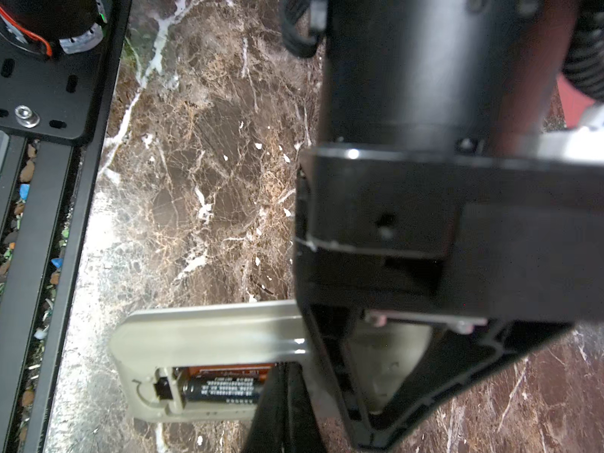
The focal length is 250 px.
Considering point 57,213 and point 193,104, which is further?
point 193,104

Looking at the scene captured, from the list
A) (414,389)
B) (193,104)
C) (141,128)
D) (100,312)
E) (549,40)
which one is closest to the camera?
(549,40)

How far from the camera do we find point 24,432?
147 mm

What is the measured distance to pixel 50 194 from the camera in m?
0.178

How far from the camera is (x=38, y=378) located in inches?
6.08

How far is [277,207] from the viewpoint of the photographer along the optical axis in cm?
25.1

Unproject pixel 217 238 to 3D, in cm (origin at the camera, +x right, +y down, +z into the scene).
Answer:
(-7.6, 1.0, 22.1)

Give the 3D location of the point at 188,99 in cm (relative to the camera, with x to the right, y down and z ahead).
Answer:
(-10.9, -11.4, 23.8)

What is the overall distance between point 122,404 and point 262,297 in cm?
12.5

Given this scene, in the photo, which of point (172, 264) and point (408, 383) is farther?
point (172, 264)

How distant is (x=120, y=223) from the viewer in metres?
0.193

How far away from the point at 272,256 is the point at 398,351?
0.159 meters

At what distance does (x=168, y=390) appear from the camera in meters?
0.097

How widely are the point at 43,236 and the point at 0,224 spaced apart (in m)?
0.026

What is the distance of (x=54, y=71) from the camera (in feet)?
0.622

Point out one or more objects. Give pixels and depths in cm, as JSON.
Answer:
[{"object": "seated battery", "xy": [225, 387], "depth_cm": 9.7}, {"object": "remote control", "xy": [204, 333], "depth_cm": 9.2}]

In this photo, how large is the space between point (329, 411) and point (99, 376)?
0.567 feet

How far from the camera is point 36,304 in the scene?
0.161m
